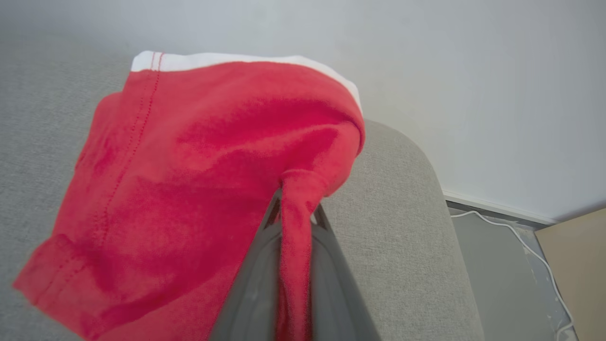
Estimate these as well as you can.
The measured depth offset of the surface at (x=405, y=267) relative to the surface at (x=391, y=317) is 24 millimeters.
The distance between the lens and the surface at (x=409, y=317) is 155 millimeters.
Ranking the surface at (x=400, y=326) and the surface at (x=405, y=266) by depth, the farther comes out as the surface at (x=405, y=266).
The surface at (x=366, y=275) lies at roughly 158 millimeters from the camera.
